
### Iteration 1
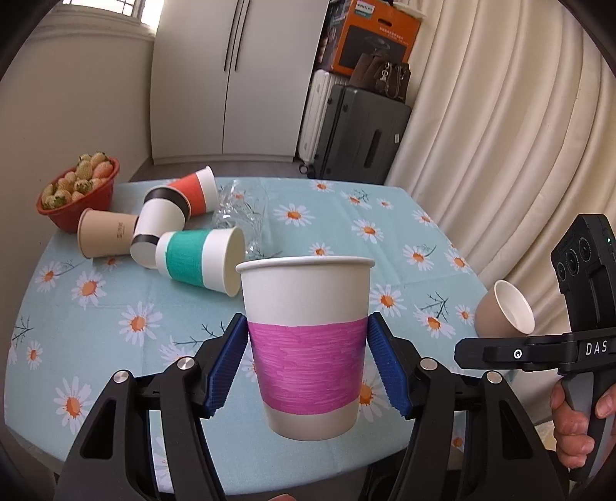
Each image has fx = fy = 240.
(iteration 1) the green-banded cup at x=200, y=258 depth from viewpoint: 21.7 centimeters.

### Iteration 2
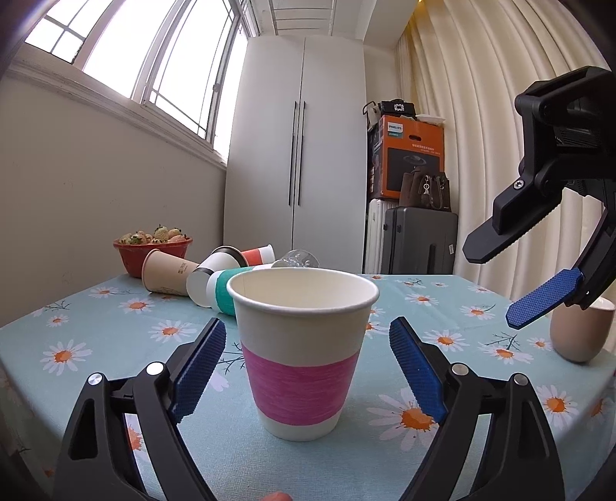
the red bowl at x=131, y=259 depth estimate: 36.1 centimeters.
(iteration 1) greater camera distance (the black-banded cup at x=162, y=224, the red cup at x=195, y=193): The red cup.
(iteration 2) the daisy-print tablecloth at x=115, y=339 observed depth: 17.8 centimeters.

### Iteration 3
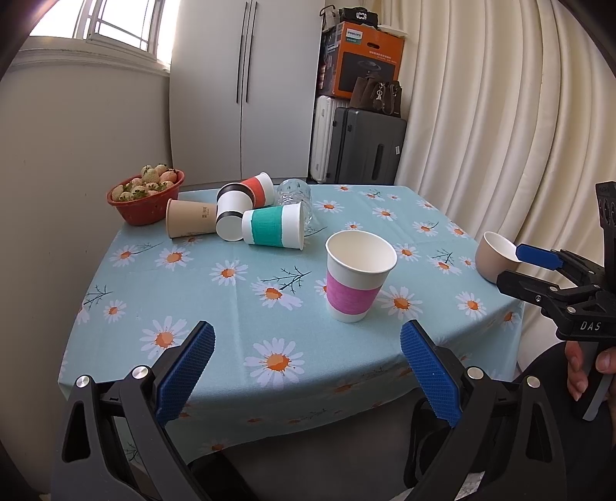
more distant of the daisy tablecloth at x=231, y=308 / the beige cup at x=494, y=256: The beige cup.
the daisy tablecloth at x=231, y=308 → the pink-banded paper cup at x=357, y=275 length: 16.0 centimeters.
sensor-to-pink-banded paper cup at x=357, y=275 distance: 22.2 centimeters.
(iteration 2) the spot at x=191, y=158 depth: 110.3 centimeters.
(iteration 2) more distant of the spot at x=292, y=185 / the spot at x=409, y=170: The spot at x=292, y=185.
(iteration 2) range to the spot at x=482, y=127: 81.0 centimeters.
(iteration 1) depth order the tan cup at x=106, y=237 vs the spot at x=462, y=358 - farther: The tan cup at x=106, y=237.
